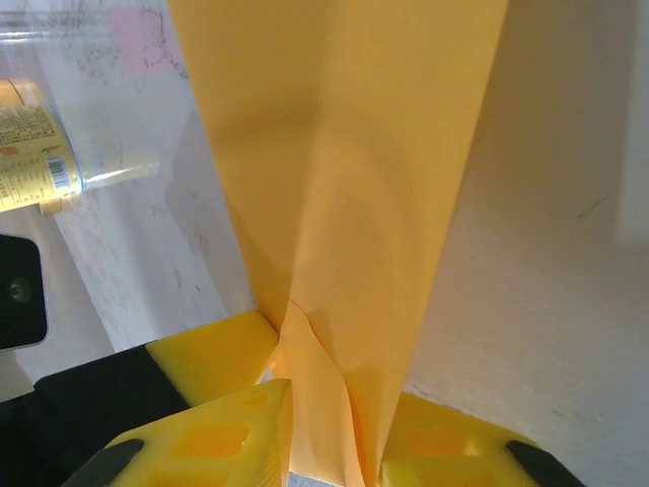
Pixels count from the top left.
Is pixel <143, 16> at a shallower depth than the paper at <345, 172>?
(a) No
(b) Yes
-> (a)
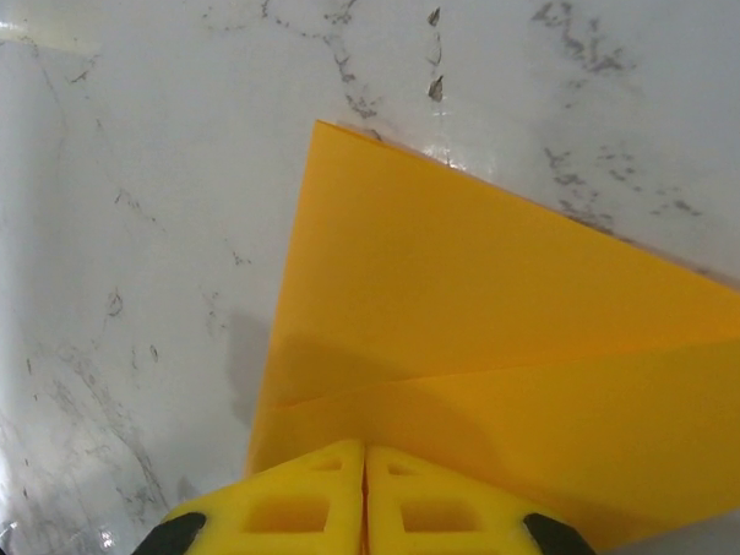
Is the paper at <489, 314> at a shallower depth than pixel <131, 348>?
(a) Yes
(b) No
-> (a)
